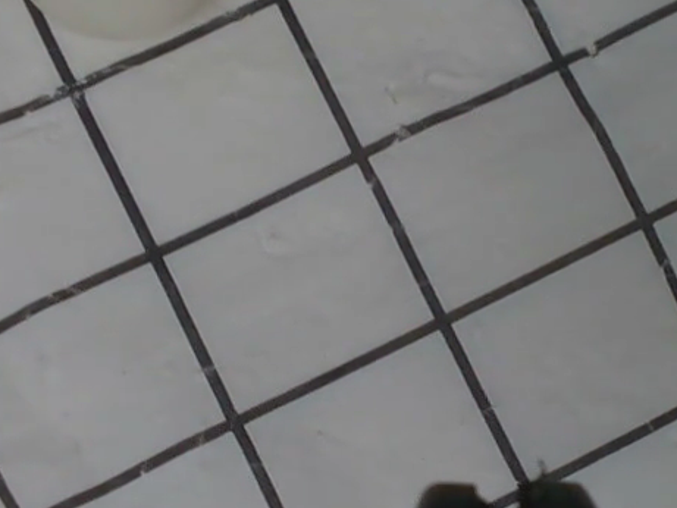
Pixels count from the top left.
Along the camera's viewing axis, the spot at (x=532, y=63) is 10.9 inches out.
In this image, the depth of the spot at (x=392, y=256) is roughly 10.8 inches.
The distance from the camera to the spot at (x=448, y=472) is 10.6 inches.
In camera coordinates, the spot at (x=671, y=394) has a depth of 10.5 inches.
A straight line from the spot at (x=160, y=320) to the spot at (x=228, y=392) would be 0.8 inches long.
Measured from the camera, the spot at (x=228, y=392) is 10.7 inches away.
